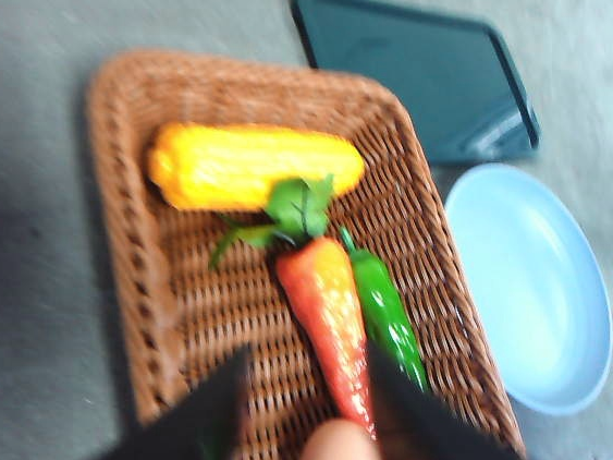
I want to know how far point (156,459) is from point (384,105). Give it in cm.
27.8
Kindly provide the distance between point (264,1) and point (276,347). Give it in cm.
26.1
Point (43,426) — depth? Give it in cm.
21.9
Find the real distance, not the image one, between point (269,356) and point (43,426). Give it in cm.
11.3
